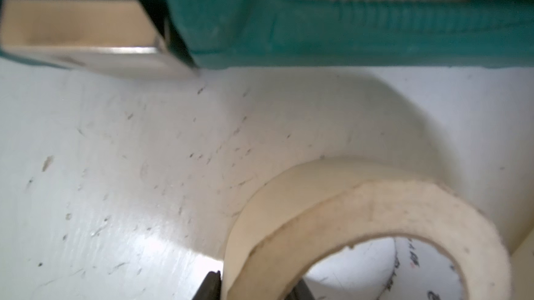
The lateral move that lines the hand up with the teal tool case seen at (362, 40) is 3 cm to the right.
Pointing the fingers straight at the art tape roll seen at (332, 204) calls for a shift of 2 cm to the right and 5 cm up.
As far as I can tell, the teal tool case seen at (362, 40) is 5 cm from the camera.
The estimated depth of the art tape roll seen at (332, 204) from the camera is 7 cm.
